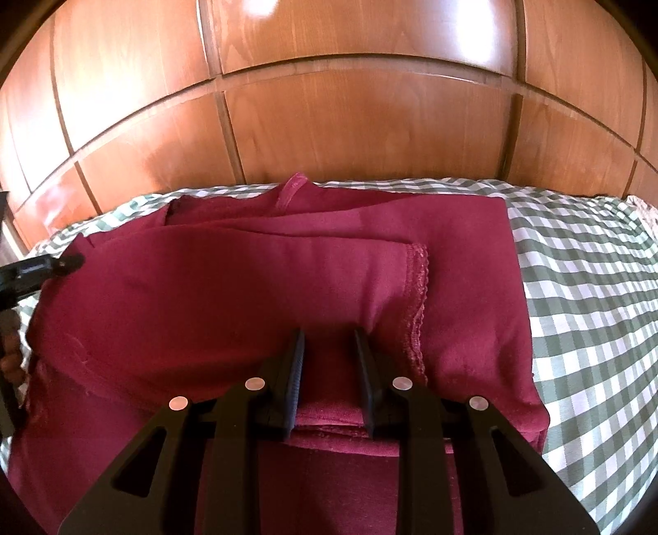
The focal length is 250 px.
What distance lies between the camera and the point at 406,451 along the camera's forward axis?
0.051m

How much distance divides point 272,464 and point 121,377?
0.100 m

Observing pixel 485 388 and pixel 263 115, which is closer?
pixel 485 388

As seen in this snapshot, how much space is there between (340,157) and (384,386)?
31.5 cm

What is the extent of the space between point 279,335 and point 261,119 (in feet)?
0.971

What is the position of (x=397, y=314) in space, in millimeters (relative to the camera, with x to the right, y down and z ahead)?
(34, 19, 122)

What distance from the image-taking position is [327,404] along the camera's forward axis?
0.101 meters

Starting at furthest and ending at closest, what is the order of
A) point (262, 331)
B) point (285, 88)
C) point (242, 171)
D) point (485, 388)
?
point (242, 171) → point (285, 88) → point (262, 331) → point (485, 388)

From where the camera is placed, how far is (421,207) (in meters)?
0.157

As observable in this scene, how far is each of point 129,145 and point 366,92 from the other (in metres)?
0.397

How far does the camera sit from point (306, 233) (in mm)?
155

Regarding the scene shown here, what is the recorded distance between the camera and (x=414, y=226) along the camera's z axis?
0.494 ft

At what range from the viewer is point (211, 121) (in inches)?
11.32

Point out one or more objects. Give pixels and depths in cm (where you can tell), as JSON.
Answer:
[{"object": "lace hem", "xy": [418, 296]}, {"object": "dark red garment", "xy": [287, 288], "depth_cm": 13.5}, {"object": "wooden panelled wall", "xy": [350, 123], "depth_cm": 28.6}, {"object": "green-and-white checked cloth", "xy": [583, 296]}]

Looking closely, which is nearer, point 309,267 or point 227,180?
point 309,267

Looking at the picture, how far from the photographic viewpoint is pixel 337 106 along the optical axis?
0.271 meters

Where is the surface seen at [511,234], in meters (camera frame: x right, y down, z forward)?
(0.125, -0.029, 0.140)

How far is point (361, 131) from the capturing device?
0.961ft
